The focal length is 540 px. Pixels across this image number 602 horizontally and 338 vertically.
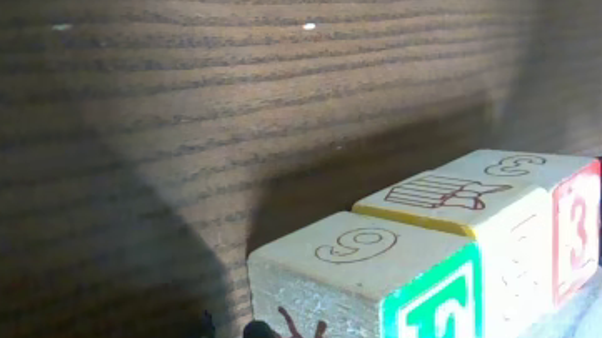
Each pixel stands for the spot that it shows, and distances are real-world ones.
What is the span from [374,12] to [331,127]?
1.13 inches

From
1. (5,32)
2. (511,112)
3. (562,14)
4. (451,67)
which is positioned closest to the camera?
(5,32)

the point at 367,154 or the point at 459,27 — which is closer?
the point at 367,154

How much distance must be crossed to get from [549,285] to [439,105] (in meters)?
0.050

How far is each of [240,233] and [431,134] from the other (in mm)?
66

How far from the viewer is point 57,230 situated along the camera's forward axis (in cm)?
7.5

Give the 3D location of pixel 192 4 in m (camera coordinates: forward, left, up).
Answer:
(0.088, 0.018, 0.028)

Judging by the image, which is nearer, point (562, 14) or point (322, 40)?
point (322, 40)

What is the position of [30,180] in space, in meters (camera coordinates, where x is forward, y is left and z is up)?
(0.072, 0.038, -0.002)

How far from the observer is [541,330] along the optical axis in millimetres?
212

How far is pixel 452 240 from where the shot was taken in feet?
0.331

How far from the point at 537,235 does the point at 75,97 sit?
0.095 metres

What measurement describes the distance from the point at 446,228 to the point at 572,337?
16.6 centimetres

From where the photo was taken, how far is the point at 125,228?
0.084 meters

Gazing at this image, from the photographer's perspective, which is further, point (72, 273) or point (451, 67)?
point (451, 67)

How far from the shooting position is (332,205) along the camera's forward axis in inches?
4.72

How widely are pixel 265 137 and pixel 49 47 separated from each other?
44 millimetres

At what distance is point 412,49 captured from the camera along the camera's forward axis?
13.5 centimetres

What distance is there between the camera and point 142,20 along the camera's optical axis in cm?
8.2

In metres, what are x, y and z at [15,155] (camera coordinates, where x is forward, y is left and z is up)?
(0.070, 0.039, 0.002)

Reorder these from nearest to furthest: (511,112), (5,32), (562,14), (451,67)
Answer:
(5,32), (451,67), (511,112), (562,14)

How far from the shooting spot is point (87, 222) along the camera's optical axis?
3.10 inches

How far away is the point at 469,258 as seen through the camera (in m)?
0.100
